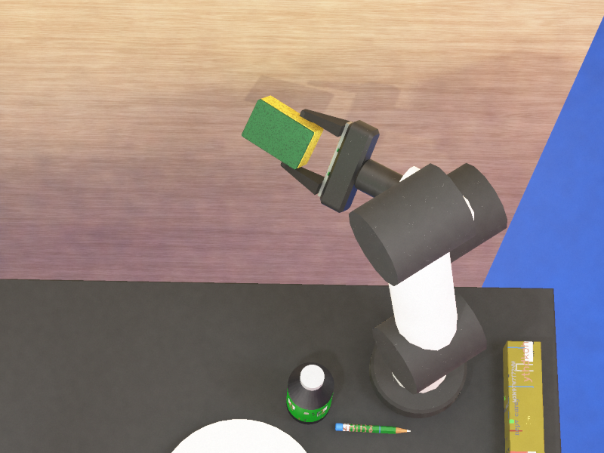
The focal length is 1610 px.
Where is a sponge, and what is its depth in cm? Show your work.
Location: (281, 132)
Opposite edges: (251, 112), (313, 151)
Size in the image = √((313 − 251)² + (151 − 112)²) = 73 px
Physical size ≈ 9.3 cm
Distance from the camera = focal length × physical size ÷ size in the image = 1610 × 9.3 ÷ 73 = 205.1 cm
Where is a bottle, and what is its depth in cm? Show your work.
Location: (309, 392)
Opposite edges: (287, 390), (332, 395)
Size in the image = √((332 − 287)² + (395 − 390)²) = 45 px
Physical size ≈ 5.7 cm
Distance from the camera = focal length × physical size ÷ size in the image = 1610 × 5.7 ÷ 45 = 203.9 cm
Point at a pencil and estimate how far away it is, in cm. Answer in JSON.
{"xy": [369, 428], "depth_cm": 212.1}
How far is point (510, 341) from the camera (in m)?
2.133
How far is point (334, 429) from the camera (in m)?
2.129
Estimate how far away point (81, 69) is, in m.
2.117
